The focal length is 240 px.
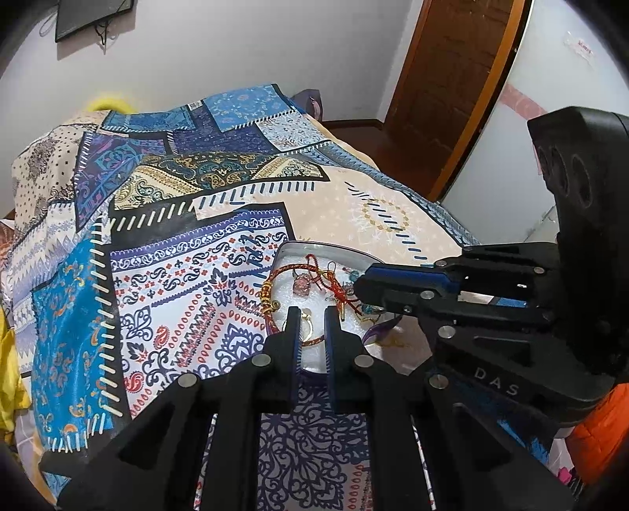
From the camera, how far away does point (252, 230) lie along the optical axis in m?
0.202

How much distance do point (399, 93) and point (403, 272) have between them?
2102mm

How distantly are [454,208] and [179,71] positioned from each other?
62.75 inches

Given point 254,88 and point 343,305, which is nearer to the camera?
point 343,305

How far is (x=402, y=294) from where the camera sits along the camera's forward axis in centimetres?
12.5

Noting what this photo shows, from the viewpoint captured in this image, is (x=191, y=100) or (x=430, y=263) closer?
(x=430, y=263)

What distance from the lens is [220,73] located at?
0.944m

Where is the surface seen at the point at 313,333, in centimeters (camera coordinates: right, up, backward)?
(-0.1, -5.1, -15.0)

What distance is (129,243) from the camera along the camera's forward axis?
6.28 inches

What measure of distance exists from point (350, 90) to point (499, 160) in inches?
48.88

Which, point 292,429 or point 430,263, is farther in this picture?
point 430,263

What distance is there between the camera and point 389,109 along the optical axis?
1777 millimetres

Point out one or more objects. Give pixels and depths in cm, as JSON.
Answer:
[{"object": "heart-shaped tin", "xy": [314, 246], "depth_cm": 18.2}, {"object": "brown door", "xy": [452, 78], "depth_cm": 117.2}]

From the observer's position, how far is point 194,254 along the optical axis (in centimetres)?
17.7

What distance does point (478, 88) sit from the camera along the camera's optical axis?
1.045 m

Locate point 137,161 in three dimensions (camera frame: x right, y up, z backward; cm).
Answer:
(-24.3, 12.6, -24.5)

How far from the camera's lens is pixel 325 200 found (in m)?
0.259

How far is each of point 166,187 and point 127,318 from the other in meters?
0.127
